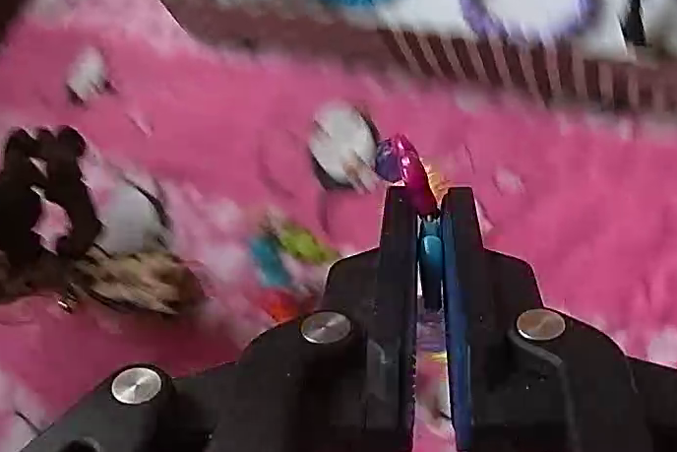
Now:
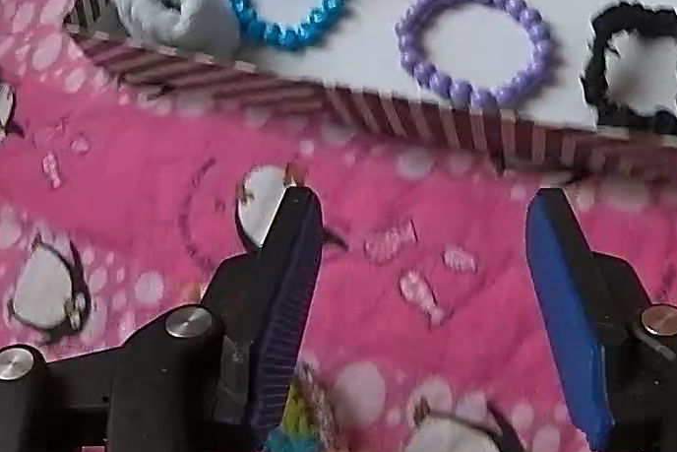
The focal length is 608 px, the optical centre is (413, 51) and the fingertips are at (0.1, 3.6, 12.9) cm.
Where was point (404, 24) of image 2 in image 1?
out of view
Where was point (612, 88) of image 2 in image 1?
[648, 32]
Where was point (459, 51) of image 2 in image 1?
[511, 3]
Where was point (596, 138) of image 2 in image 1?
[631, 70]
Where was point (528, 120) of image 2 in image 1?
[570, 56]
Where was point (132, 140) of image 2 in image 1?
[214, 88]
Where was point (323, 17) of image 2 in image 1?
out of view
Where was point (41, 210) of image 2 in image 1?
[129, 154]
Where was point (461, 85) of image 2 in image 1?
[511, 29]
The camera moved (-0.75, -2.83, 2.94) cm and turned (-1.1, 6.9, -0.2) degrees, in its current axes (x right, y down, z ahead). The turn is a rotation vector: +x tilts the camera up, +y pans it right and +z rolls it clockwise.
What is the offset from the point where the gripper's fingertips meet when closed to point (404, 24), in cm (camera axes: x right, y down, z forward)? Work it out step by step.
In image 1: out of view, so can't triangulate
Depth by eye ≈ 26.5 cm
Right of the camera = (x − centre x) × depth ÷ focal length = (404 − 413) × 26.5 ÷ 608 = -0.4 cm
Down from the camera = (y − centre y) × depth ÷ focal length = (24 − 51) × 26.5 ÷ 608 = -1.2 cm
Offset = (right, down, depth) − fingertips = (-0.4, -1.2, 26.5) − (0.1, 3.6, 12.9) = (-0.5, -4.8, 13.6) cm
Between the fingers? no
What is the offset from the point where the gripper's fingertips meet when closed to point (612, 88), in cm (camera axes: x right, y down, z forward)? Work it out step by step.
In image 1: (648, 32)
Lens distortion: small
Corrected for the turn = (648, 32) rotated by (1.1, -6.9, 0.2) degrees = (567, 22)
Disparity in y = 22 − 88 = -66 px
Pixels from centre = 22 − 51 = -29 px
Depth = (focal length × move down − pixels from centre × move ahead) ÷ disparity = (608 × (-2.83) − (-29) × 2.94) ÷ (-66) = (-1720.64 − (-85.26)) ÷ (-66) = -1635.38 ÷ (-66) = 24.8 cm
Right of the camera ≈ 8.4 cm
Down from the camera ≈ 1.6 cm
Offset = (right, down, depth) − fingertips = (8.4, 1.6, 24.8) − (0.1, 3.6, 12.9) = (8.3, -2.0, 11.9) cm
Between the fingers? no
